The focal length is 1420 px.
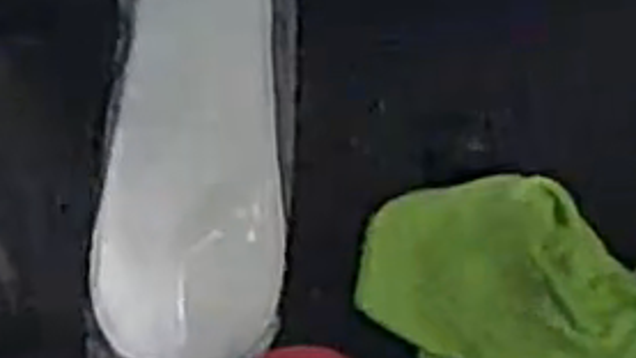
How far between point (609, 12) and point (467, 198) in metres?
0.223

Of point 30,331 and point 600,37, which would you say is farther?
point 600,37

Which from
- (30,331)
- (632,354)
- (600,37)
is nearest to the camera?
(632,354)

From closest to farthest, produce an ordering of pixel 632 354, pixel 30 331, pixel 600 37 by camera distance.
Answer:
pixel 632 354
pixel 30 331
pixel 600 37

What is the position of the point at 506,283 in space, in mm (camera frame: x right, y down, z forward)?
(105, 59, 795)

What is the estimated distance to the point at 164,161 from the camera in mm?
846

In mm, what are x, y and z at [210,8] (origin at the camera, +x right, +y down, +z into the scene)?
(-67, -106, 887)

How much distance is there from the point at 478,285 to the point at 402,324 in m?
0.048

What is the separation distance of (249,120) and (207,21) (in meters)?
0.071

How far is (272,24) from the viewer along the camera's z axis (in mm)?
884

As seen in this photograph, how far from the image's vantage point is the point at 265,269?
0.823m

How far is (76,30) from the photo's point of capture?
34.14 inches

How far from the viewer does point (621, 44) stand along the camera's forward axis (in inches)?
37.38

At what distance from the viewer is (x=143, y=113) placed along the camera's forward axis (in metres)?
0.860

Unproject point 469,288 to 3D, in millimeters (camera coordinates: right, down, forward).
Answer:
(85, 61, 795)

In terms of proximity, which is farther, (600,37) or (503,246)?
(600,37)

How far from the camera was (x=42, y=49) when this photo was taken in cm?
85.2

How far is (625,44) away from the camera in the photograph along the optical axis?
94.7 centimetres

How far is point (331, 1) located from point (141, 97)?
0.212 m

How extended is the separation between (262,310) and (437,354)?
0.102 meters

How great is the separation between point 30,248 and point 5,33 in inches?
5.08

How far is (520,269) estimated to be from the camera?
796 millimetres

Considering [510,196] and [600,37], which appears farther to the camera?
[600,37]
